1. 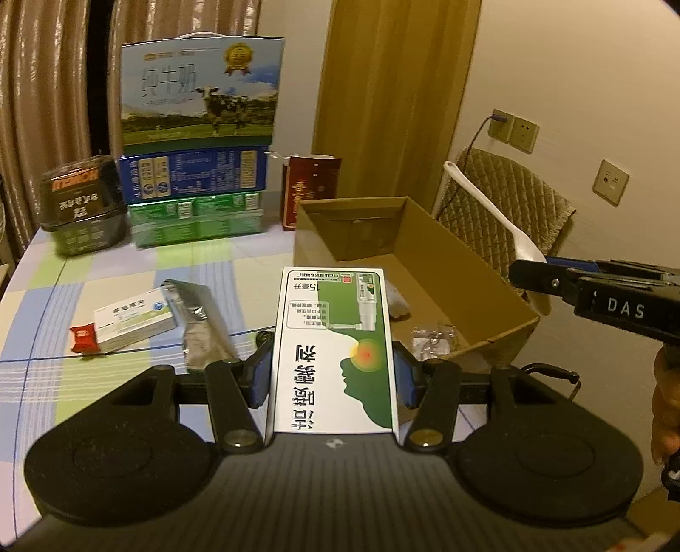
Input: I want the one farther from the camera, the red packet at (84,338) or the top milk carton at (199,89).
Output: The top milk carton.
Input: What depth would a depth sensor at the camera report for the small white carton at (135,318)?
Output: Approx. 15.1 in.
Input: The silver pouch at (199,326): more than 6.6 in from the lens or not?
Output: Yes.
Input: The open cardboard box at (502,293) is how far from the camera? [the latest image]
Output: Approx. 15.3 in.
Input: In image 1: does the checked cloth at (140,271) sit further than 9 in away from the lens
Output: Yes.
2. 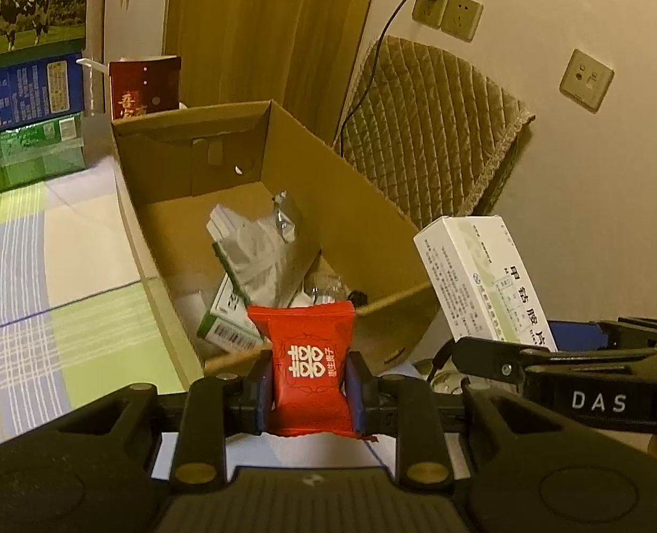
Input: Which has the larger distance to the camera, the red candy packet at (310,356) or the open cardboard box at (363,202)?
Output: The open cardboard box.
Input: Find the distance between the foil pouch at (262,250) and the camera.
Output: Approx. 12.9 in.
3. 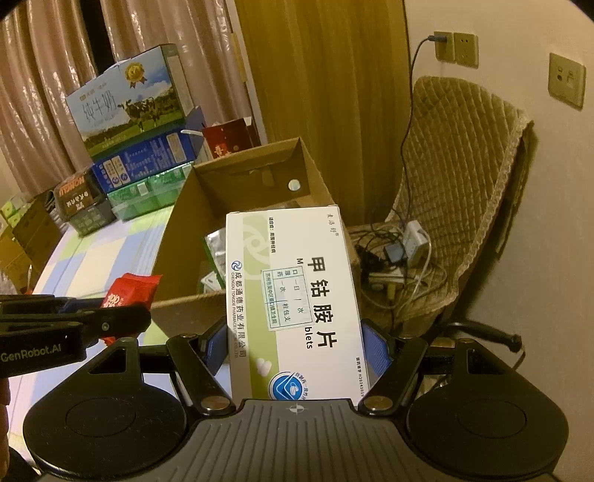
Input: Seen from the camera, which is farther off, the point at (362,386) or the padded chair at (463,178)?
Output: The padded chair at (463,178).
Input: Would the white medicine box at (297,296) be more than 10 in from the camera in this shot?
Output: No.
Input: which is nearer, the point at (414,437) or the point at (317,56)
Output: The point at (414,437).
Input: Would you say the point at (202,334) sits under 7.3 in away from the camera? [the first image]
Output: No.
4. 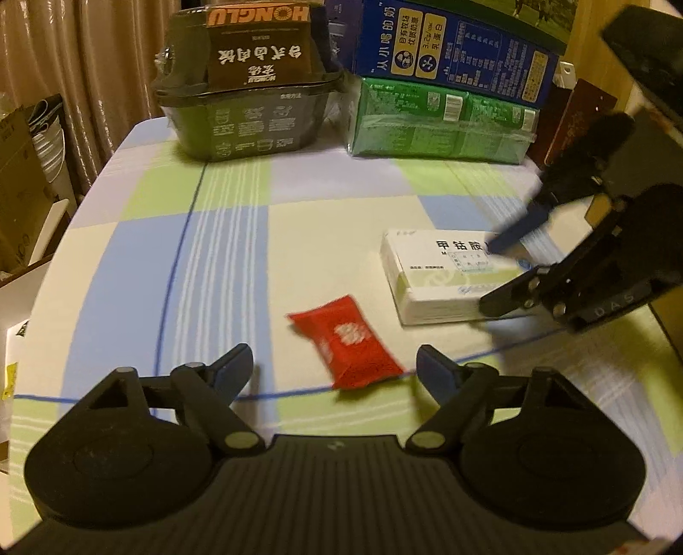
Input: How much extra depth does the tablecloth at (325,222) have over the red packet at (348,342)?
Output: Approx. 4.1 in.
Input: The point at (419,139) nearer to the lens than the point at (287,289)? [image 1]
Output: No.
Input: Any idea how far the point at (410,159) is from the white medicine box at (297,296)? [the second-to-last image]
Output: Approx. 32.3 in.
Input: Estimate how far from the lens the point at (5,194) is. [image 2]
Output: Approx. 16.9 in.
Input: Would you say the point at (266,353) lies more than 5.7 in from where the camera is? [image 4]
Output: Yes.
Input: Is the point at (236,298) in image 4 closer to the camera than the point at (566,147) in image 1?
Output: Yes.
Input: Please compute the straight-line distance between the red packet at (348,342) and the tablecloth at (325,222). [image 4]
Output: Approx. 5.2 in.
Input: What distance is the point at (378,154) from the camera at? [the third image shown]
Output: Approx. 35.5 in.
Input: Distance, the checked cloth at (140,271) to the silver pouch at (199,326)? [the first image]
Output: Approx. 9.3 in.
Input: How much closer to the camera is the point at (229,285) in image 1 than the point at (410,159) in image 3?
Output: 11.2 in.
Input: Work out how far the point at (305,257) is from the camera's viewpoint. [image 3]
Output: Approx. 5.7 in.
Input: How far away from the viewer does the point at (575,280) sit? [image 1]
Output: Approx. 5.2 in.
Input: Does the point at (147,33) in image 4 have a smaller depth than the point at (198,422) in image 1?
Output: No.
